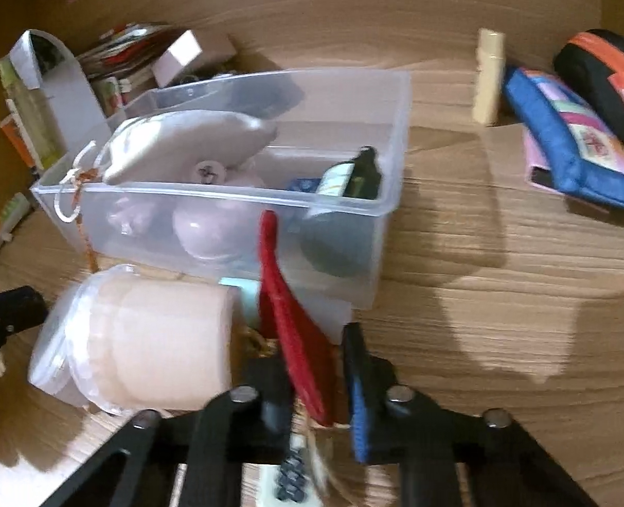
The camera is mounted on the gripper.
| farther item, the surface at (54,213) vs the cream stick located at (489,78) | cream stick located at (489,78) |
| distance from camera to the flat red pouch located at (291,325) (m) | 0.094 |
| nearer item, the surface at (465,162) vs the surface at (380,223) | surface at (380,223) |
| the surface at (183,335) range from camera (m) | 0.101 |
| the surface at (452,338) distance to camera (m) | 0.142 |
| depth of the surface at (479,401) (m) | 0.117 |
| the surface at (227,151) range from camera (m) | 0.174 |
